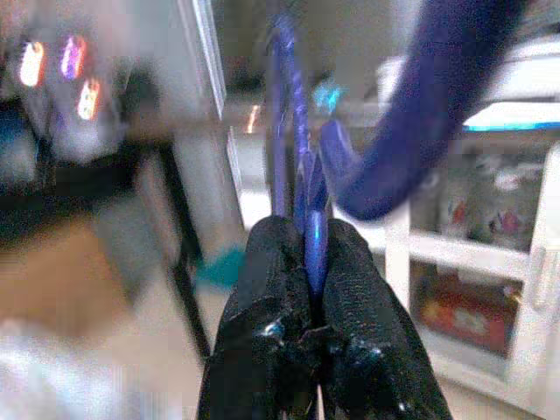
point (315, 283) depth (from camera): 7.1 cm
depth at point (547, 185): 60.4 cm
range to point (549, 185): 60.2 cm
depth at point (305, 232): 7.9 cm
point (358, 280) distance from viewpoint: 6.9 cm
